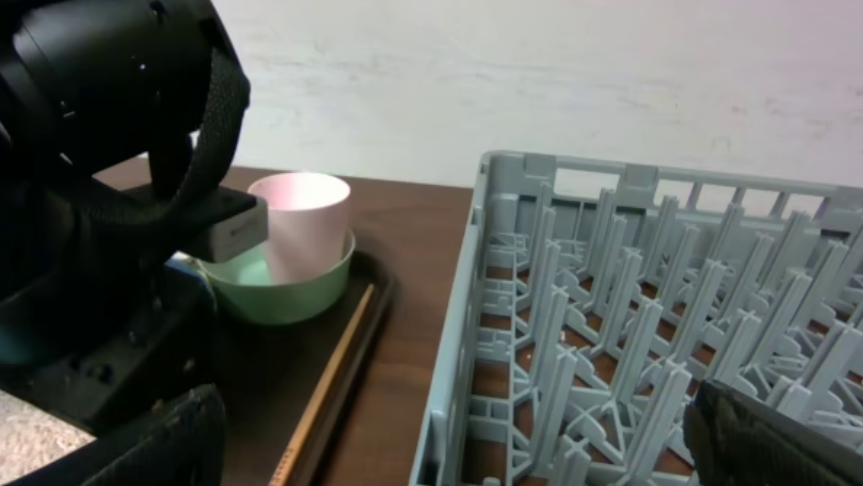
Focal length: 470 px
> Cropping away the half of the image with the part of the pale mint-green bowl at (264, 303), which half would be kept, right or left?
right
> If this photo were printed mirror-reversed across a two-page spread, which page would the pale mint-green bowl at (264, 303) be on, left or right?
right
